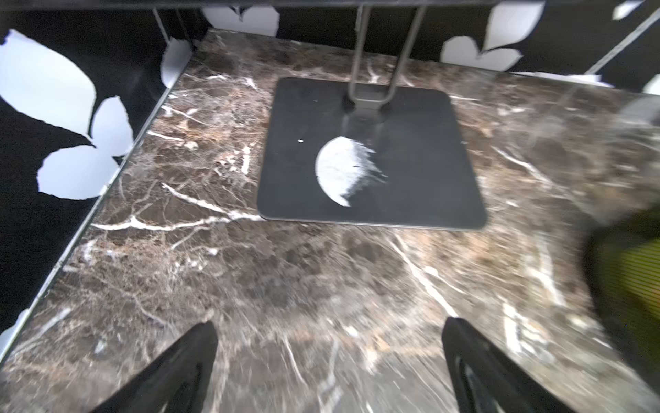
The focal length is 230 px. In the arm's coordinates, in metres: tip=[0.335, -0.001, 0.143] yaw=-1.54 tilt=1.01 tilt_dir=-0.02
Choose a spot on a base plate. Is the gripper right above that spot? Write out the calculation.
Base plate: at (365, 167)
Going straight down, the gripper lands at: (312, 340)
Error right in the image ≈ 0.057 m
Error up in the image ≈ 0.167 m
Image right, in the arm's axes = (cos(yaw), sin(yaw)) = (cos(-1.54), sin(-1.54)) = (0.031, -1.000)
Image up, in the arm's axes = (-sin(yaw), cos(yaw)) = (1.000, 0.031)
Move = error right × image right + error up × image up = 0.057 × (0.031, -1.000) + 0.167 × (1.000, 0.031) = (0.169, -0.052) m
New position = tip + move = (0.335, -0.001) + (0.169, -0.052) = (0.504, -0.053) m
Length of the move = √(0.169² + (-0.052)²) = 0.177 m
Lined up (within 0.02 m)? 0.177 ≥ 0.02, so no
